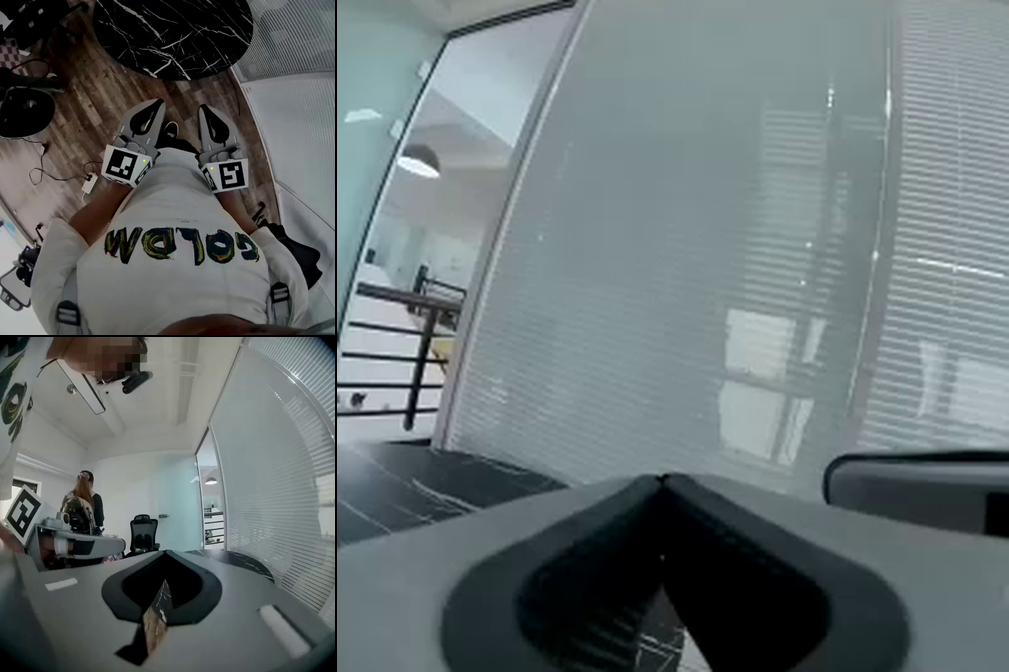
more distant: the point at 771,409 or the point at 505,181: the point at 505,181
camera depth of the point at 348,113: 101.9 centimetres
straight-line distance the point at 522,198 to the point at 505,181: 9.3 centimetres
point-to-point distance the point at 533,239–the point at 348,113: 99.1 centimetres
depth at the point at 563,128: 100.5 centimetres
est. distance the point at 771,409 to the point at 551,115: 104.0 centimetres
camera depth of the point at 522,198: 102.1 centimetres
